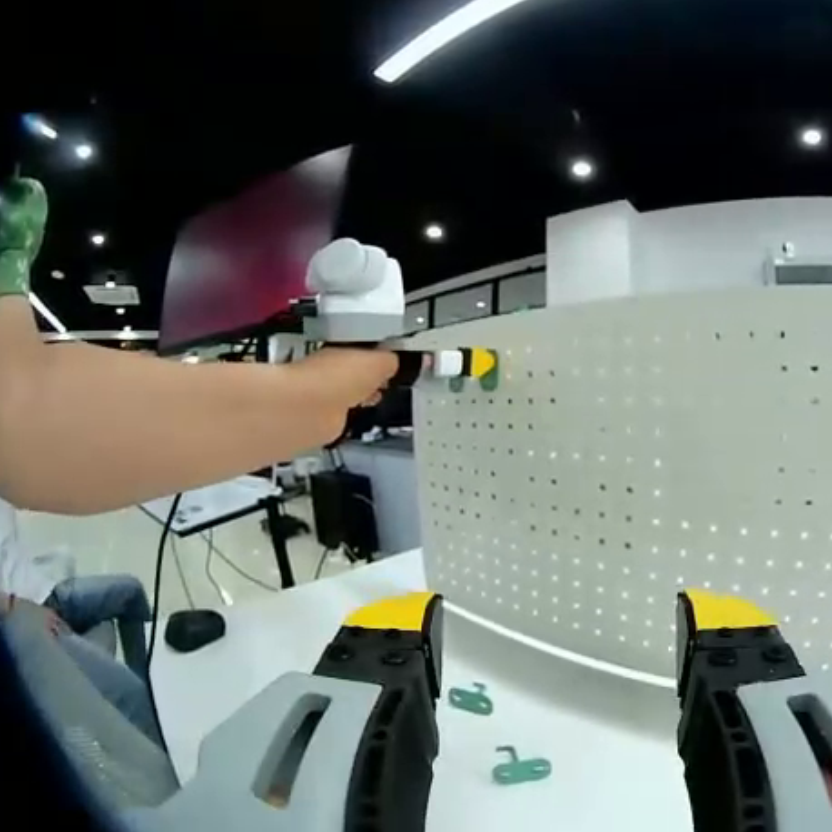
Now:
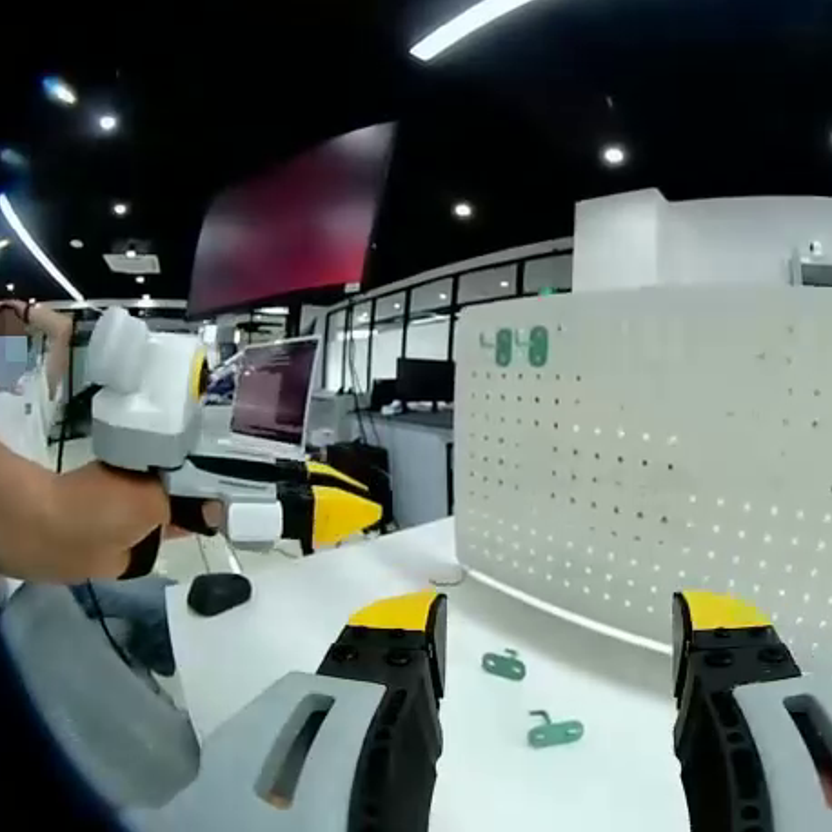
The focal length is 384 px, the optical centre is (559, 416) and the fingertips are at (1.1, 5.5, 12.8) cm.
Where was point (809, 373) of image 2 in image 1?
[788, 376]
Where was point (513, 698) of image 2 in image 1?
[479, 734]
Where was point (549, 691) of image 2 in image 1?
[516, 727]
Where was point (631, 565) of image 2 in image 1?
[601, 593]
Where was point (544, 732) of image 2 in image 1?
[509, 770]
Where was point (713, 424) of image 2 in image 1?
[690, 438]
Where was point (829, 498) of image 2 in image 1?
[816, 511]
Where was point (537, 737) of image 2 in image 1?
[502, 774]
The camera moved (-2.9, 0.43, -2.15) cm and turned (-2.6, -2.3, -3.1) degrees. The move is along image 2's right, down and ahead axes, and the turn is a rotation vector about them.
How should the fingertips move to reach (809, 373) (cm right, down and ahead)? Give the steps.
Match in image 1: (788, 376)
Lens distortion: too large to triangulate
Depth ≈ 26.6 cm
Right of the camera ≈ 20.5 cm
Down from the camera ≈ -3.6 cm
Offset = (right, down, depth) - fingertips = (20.5, -3.6, 26.6) - (1.1, 5.5, 12.8) = (19.4, -9.1, 13.8) cm
If I closed now, would that point be between the fingertips? no
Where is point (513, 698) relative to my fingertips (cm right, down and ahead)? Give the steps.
Match in image 1: (479, 734)
Lens distortion: too large to triangulate
Depth ≈ 27.2 cm
Right of the camera ≈ -4.1 cm
Down from the camera ≈ 25.0 cm
Offset = (right, down, depth) - fingertips = (-4.1, 25.0, 27.2) - (1.1, 5.5, 12.8) = (-5.2, 19.5, 14.4) cm
If I closed now, would that point be between the fingertips? no
